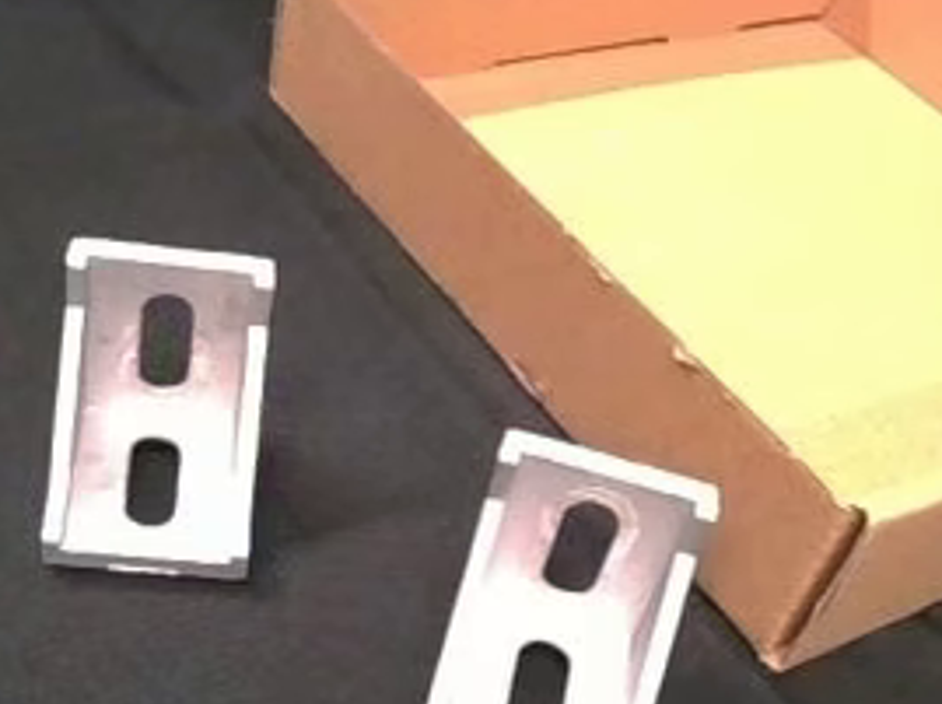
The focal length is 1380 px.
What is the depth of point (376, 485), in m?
0.26
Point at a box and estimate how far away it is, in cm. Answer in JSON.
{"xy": [807, 218], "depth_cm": 35.9}
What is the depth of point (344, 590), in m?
0.24
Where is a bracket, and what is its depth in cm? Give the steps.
Pixel: (145, 467)
Edge pixels: (143, 572), (173, 251)
Apparent span = √((173 - 143)² + (572 - 251)²) = 322 px
True span ≈ 5.5 cm
Depth = focal length · true span / apparent span = 1380 · 5.5 / 322 = 23.6 cm
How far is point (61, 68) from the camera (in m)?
0.35
